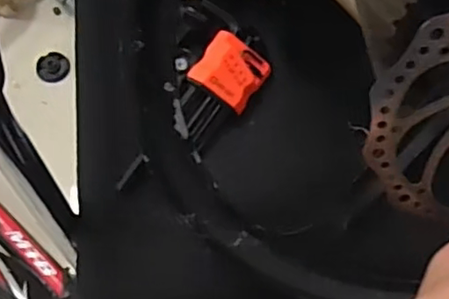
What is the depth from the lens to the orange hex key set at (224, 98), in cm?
51.1
